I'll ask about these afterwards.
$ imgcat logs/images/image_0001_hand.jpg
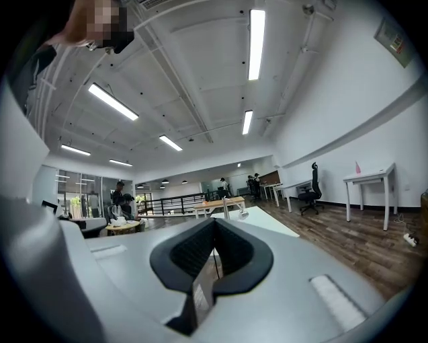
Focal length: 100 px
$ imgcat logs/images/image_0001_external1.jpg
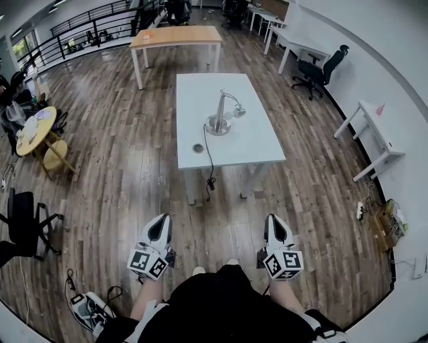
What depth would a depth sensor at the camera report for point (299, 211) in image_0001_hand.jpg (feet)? 6.8
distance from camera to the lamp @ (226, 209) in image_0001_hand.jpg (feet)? 2.2
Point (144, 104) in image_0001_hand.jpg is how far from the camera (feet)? 7.1
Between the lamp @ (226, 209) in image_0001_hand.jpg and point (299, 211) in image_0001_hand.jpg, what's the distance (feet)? 8.9
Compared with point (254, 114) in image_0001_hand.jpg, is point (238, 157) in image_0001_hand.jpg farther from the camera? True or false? True
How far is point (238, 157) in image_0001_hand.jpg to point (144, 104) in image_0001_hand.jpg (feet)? 13.0
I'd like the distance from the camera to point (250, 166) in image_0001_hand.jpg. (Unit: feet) 17.3
